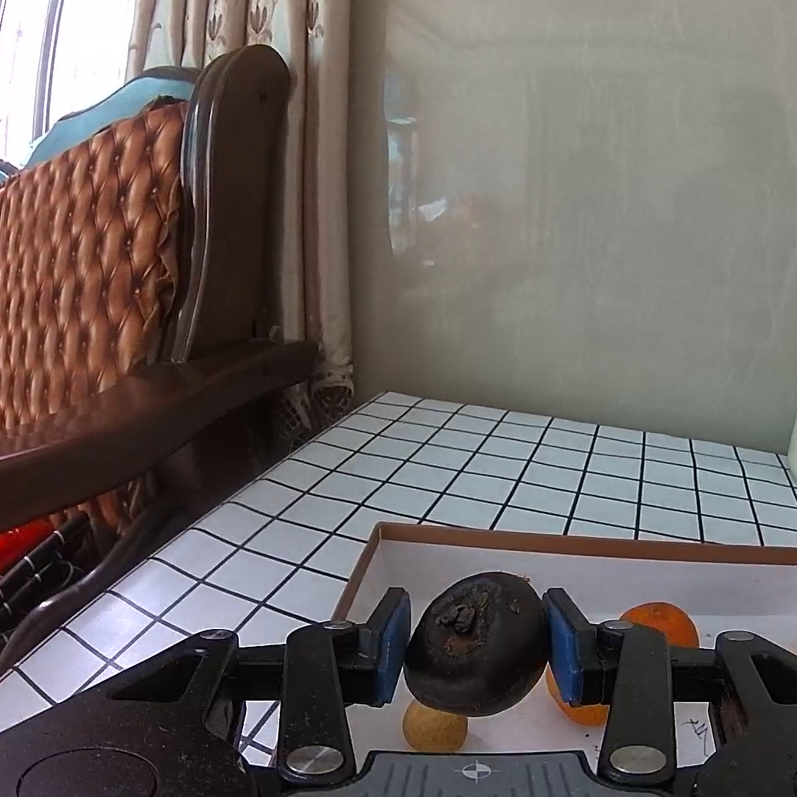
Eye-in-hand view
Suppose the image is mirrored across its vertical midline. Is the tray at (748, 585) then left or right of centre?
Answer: left
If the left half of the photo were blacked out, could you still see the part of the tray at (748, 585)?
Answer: yes
